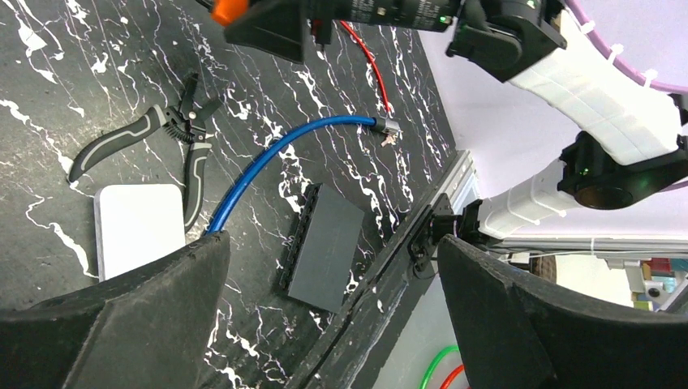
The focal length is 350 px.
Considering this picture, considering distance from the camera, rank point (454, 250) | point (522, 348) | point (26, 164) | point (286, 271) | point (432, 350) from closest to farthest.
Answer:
point (522, 348) → point (454, 250) → point (26, 164) → point (286, 271) → point (432, 350)

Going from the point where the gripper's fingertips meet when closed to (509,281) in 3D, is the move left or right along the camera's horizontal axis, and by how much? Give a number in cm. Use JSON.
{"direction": "right", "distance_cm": 4.7}

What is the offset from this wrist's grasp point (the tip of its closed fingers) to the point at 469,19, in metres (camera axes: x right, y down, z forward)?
(0.108, -0.160, 0.128)

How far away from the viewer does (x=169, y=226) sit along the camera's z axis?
33.3 cm

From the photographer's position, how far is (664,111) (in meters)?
0.344

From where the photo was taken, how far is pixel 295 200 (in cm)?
48.1

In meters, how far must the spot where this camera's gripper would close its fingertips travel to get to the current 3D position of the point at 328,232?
0.342

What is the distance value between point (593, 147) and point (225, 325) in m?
0.478

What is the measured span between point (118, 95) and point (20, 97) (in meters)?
0.070

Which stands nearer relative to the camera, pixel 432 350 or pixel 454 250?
pixel 454 250

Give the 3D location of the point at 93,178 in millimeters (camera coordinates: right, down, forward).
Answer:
(-217, -17, 308)

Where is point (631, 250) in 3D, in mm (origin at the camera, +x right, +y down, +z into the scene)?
(694, 123, 817)

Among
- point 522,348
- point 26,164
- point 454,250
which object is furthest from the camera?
point 26,164

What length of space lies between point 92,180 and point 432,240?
23.68 inches

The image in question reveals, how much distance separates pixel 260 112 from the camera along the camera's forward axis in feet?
1.463

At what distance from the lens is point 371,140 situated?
0.621 m

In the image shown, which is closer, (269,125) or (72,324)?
(72,324)

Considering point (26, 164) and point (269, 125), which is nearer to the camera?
point (26, 164)

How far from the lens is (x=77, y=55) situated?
30.5 cm

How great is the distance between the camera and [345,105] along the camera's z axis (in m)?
0.573

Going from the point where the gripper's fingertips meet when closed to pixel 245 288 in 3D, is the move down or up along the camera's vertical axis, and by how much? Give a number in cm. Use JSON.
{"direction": "down", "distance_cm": 8.9}

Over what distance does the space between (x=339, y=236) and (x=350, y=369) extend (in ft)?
0.703

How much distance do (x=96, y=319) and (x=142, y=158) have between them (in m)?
0.313

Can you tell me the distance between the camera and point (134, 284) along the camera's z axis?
3.42 inches

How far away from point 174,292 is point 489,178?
0.961 metres

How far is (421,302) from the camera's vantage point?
70.7 centimetres

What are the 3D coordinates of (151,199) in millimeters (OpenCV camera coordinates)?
(-172, 2, 322)
